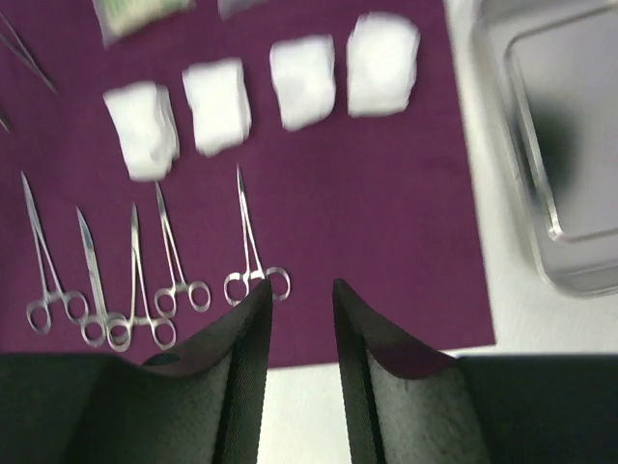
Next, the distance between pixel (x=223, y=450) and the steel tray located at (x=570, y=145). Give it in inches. 13.4
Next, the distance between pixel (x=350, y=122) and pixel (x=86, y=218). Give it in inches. 11.0
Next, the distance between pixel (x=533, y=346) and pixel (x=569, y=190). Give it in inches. 5.1
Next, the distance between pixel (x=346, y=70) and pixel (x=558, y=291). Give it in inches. 10.1
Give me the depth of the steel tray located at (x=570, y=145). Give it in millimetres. 295
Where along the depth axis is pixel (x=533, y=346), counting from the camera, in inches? 12.0
